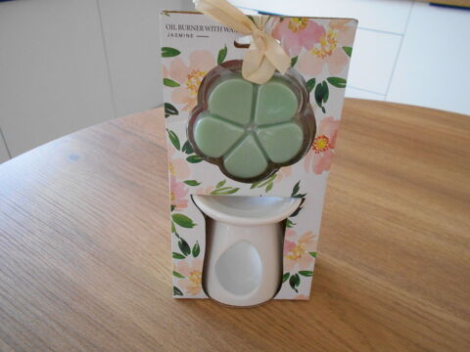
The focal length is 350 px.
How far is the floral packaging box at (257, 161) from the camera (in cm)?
26.0
